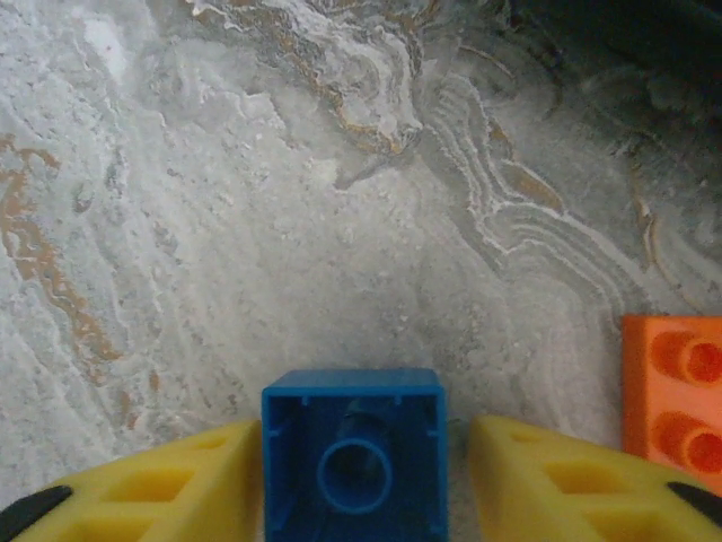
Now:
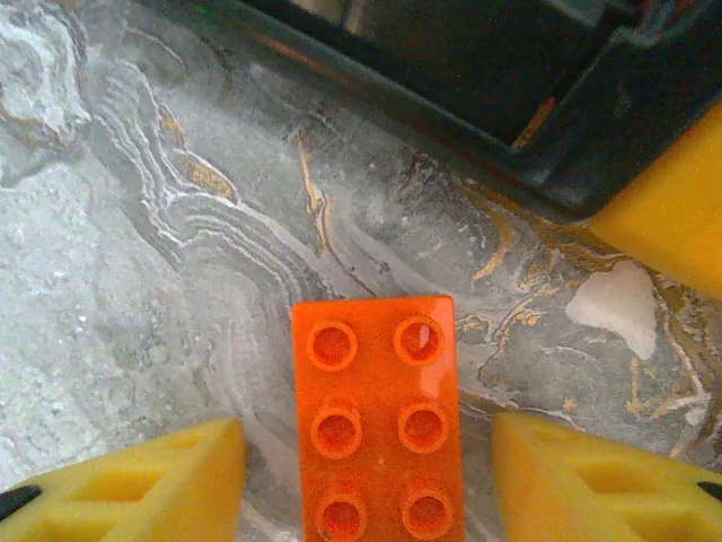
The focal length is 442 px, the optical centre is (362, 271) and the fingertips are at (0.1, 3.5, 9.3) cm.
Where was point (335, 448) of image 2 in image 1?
[705, 468]
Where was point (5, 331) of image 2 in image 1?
[329, 325]
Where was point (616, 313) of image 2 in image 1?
out of view
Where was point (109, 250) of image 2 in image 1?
[434, 253]
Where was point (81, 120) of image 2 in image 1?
[413, 129]
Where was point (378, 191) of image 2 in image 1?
[709, 210]
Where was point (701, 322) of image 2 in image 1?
out of view
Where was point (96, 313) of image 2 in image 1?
[417, 313]
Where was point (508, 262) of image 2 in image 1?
out of view
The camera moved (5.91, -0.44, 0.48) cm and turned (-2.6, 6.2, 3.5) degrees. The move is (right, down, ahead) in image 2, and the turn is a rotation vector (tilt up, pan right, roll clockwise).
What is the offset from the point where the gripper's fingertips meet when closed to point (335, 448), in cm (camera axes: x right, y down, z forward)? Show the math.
In image 1: (705, 468)
Lens distortion: small
With the camera's turn undone = (705, 468) rotated by (2.6, -6.2, -3.5) degrees = (639, 413)
Shift in x = 639 - 335 = 304 px
Pixels from centre = 639 - 362 = 277 px
Depth = (focal length * move right - pixels from centre * move ahead) / shift = (442 * 5.91 - 277 * 0.48) / 304 = (2612.22 - 132.96) / 304 = 2479.26 / 304 = 8.2 cm
Right of the camera = (x - centre x) * depth / focal length = (335 - 362) * 8.2 / 442 = -0.5 cm
Down from the camera = (y - centre y) * depth / focal length = (448 - 271) * 8.2 / 442 = 3.3 cm
Offset = (right, down, depth) - fingertips = (-0.5, 3.3, 8.2) - (0.1, 3.5, 9.3) = (-0.6, -0.2, -1.1) cm
Would closing now pinch that exact spot? yes
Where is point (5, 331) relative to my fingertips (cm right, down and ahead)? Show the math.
In image 1: (329, 325)
Lens distortion: small
With the camera's turn undone = (329, 325) rotated by (2.6, -6.2, -3.5) degrees = (283, 309)
Shift in x = 283 - 5 = 278 px
Pixels from centre = 283 - 362 = -79 px
Depth = (focal length * move right - pixels from centre * move ahead) / shift = (442 * 5.91 - (-79) * 0.48) / 278 = (2612.22 - (-37.92)) / 278 = 2650.14 / 278 = 9.5 cm
Right of the camera = (x - centre x) * depth / focal length = (5 - 362) * 9.5 / 442 = -7.7 cm
Down from the camera = (y - centre y) * depth / focal length = (331 - 271) * 9.5 / 442 = 1.3 cm
Offset = (right, down, depth) - fingertips = (-7.7, 1.3, 9.5) - (0.1, 3.5, 9.3) = (-7.8, -2.2, 0.2) cm
Would closing now pinch that exact spot? no
